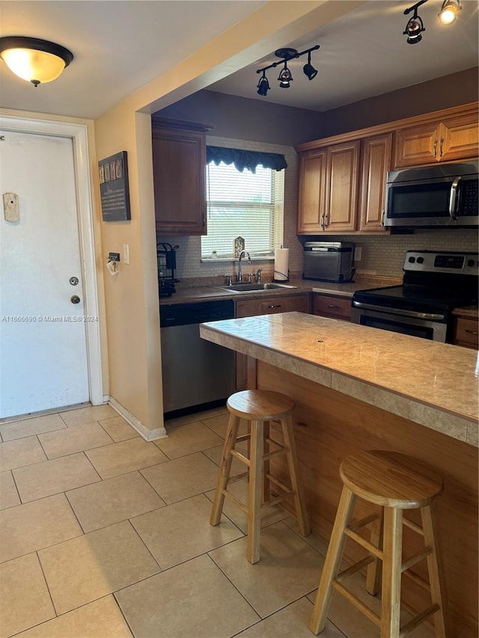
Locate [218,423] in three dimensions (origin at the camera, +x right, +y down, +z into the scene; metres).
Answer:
(-0.16, 0.80, 3.32)

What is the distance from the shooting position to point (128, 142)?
280cm

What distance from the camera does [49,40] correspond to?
1914 mm

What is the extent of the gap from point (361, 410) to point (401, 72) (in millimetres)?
2803

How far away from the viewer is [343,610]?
1.67m

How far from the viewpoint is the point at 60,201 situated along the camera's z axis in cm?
334

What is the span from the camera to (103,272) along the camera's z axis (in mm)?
3527

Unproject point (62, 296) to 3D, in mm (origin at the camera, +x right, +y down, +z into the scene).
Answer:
(-1401, -178, 3445)

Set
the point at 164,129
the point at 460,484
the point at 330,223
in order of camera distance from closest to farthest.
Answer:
the point at 460,484 < the point at 164,129 < the point at 330,223

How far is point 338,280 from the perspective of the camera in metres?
4.08

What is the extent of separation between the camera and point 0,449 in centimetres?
292

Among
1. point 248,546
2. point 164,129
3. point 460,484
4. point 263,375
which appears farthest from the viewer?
point 164,129

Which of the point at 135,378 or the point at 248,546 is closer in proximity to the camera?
the point at 248,546

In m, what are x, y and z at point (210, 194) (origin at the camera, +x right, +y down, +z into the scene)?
(-0.26, -1.13, 3.94)

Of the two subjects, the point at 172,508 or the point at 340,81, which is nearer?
the point at 172,508

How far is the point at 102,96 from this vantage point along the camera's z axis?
2.73 meters

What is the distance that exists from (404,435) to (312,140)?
3460 millimetres

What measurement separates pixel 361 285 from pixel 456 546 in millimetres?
2775

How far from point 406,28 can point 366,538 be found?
2505 millimetres

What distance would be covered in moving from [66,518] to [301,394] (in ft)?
4.49

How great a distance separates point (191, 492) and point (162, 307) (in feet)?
4.23

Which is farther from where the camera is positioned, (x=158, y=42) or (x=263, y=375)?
(x=263, y=375)

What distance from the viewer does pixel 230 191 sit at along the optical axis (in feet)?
13.3
